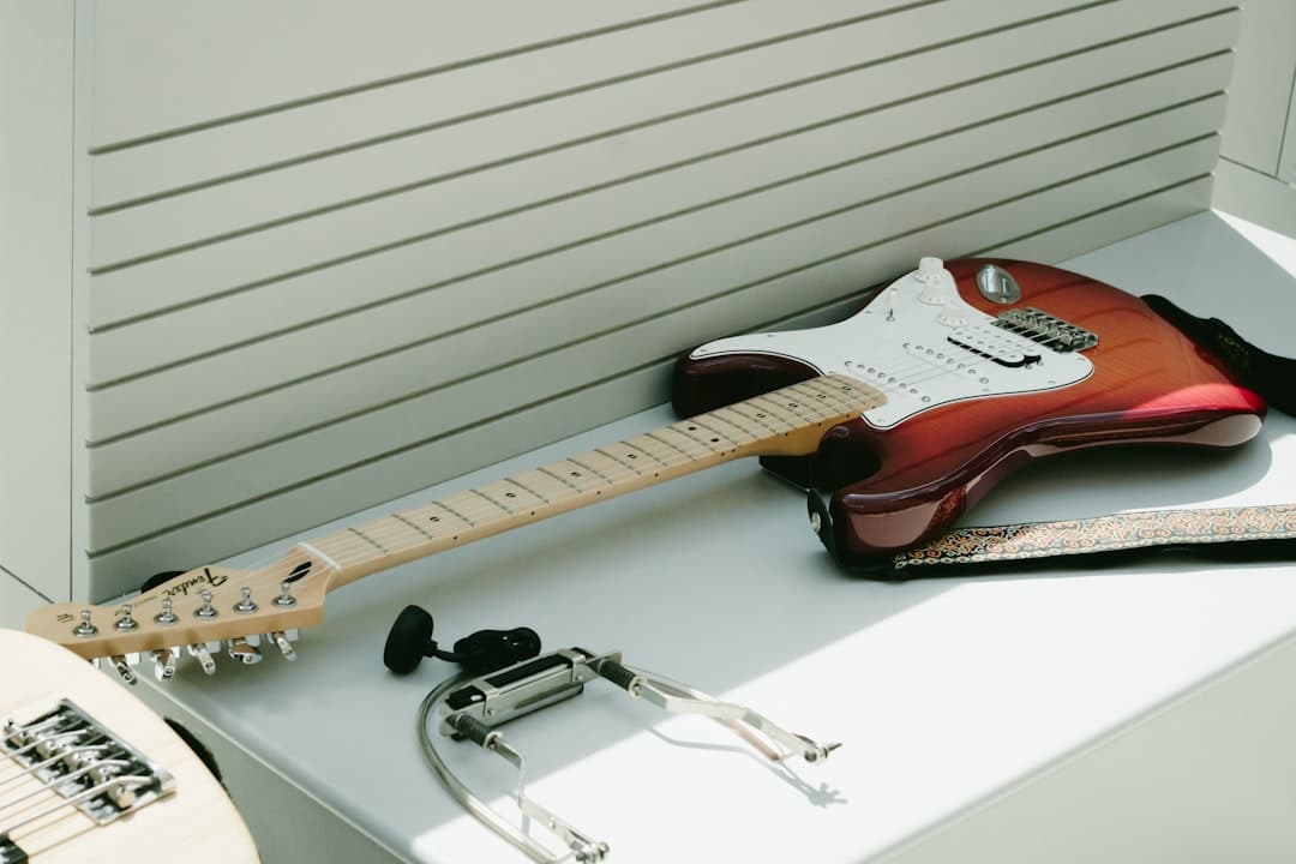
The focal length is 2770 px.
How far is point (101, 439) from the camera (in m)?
1.848
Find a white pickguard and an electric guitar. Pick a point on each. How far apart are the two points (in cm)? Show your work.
White pickguard: pixel (919, 348), depth ≈ 212.0 cm
Electric guitar: pixel (798, 413), depth ≈ 200.8 cm
Offset across the image ≈ 11.0 cm
Depth offset = 212.0 - 200.8 = 11.2 cm
Total distance = √(offset across the image² + depth offset²) = √(11.0² + 11.2²) = 15.7 cm
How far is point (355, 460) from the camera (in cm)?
200.0
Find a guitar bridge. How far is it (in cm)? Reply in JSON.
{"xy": [1047, 329], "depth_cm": 215.1}
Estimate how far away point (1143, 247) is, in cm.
249.3
